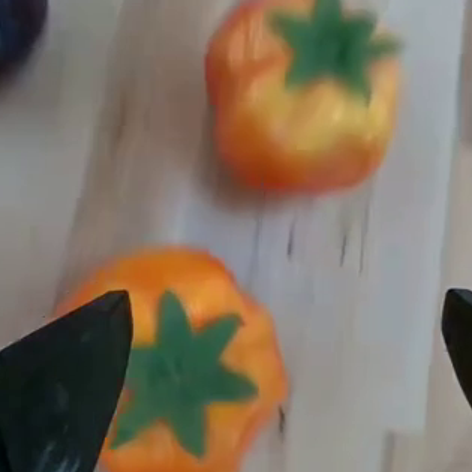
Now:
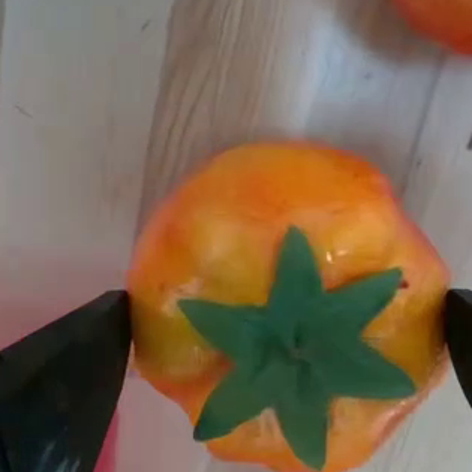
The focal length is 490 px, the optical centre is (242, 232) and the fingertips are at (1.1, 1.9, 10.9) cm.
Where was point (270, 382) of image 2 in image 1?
[160, 397]
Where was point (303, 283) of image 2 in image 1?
[178, 326]
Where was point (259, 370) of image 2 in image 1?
[152, 388]
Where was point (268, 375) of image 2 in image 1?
[158, 391]
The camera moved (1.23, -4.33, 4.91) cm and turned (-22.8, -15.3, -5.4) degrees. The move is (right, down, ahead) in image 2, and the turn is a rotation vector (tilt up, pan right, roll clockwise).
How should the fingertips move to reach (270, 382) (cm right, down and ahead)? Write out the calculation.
In image 1: (160, 397)
Lens distortion: small
With the camera's turn undone = (160, 397) rotated by (22.8, 15.3, 5.4) degrees = (289, 193)
Disparity in y = 193 - 382 = -189 px
Pixels from centre = 193 - 232 = -39 px
Depth = (focal length × move down - pixels from centre × move ahead) / disparity = (490 × (-4.33) - (-39) × 4.91) / (-189) = (-2121.7 - (-191.49)) / (-189) = -1930.21 / (-189) = 10.2 cm
Right of the camera = (x - centre x) × depth / focal length = (270 - 242) × 10.2 / 490 = 0.6 cm
Down from the camera = (y - centre y) × depth / focal length = (382 - 232) × 10.2 / 490 = 3.1 cm
From the fingertips = (right, down, depth) - fingertips = (0.6, 3.1, 10.2) - (1.1, 1.9, 10.9) = (-0.5, 1.2, -0.7) cm
Would the fingertips close on that exact spot? yes
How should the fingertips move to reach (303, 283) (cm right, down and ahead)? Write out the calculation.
In image 1: (178, 326)
Lens distortion: small
With the camera's turn undone = (178, 326) rotated by (22.8, 15.3, 5.4) degrees = (312, 127)
Disparity in y = 127 - 283 = -156 px
Pixels from centre = 127 - 232 = -105 px
Depth = (focal length × move down - pixels from centre × move ahead) / disparity = (490 × (-4.33) - (-105) × 4.91) / (-156) = (-2121.7 - (-515.55)) / (-156) = -1606.15 / (-156) = 10.3 cm
Right of the camera = (x - centre x) × depth / focal length = (303 - 242) × 10.3 / 490 = 1.3 cm
Down from the camera = (y - centre y) × depth / focal length = (283 - 232) × 10.3 / 490 = 1.1 cm
From the fingertips = (right, down, depth) - fingertips = (1.3, 1.1, 10.3) - (1.1, 1.9, 10.9) = (0.2, -0.8, -0.6) cm
Would the fingertips close on that exact spot? yes
